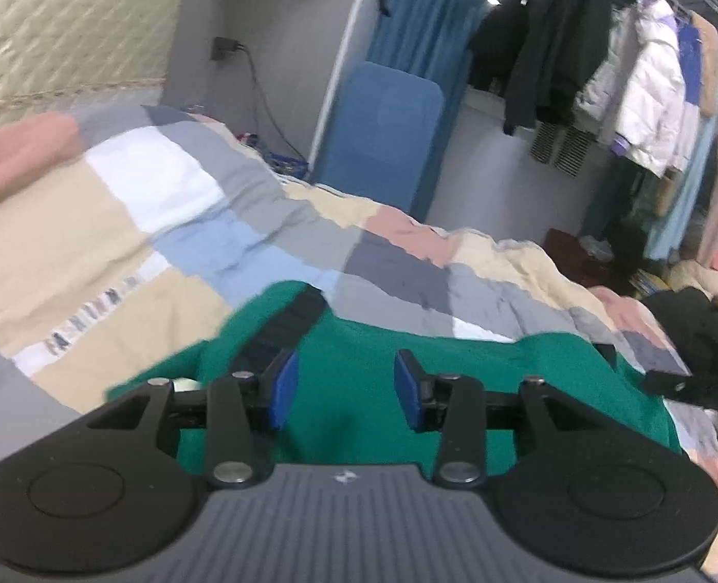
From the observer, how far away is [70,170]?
0.381 metres

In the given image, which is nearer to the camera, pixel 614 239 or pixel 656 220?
pixel 656 220

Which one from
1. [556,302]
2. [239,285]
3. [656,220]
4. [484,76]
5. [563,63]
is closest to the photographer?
[239,285]

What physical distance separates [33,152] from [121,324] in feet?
0.873

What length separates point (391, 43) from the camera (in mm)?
1995

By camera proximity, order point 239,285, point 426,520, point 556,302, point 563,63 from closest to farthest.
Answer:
point 426,520
point 239,285
point 556,302
point 563,63

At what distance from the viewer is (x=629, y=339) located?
629 mm

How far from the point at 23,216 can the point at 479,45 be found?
2114 mm

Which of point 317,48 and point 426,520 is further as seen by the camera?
point 317,48

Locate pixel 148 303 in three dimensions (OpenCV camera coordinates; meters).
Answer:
(-0.230, 0.015, 0.382)

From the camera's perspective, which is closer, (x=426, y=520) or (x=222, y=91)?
(x=426, y=520)

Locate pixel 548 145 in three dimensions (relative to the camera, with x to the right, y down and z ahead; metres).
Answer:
(1.140, -0.854, 2.007)

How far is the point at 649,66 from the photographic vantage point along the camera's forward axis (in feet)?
3.366

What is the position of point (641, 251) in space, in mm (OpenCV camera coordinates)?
(1580, -198, 1740)

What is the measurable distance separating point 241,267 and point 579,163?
2006 millimetres

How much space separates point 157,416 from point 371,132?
4.755 ft

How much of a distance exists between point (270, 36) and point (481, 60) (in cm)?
119.1

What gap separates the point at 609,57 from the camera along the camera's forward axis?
1277 mm

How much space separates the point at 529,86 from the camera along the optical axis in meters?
1.246

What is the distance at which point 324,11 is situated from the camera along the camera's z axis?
1157mm

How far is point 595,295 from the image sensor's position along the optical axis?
807 millimetres

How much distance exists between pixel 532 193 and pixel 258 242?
2.388 meters

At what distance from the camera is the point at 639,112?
1.118 m
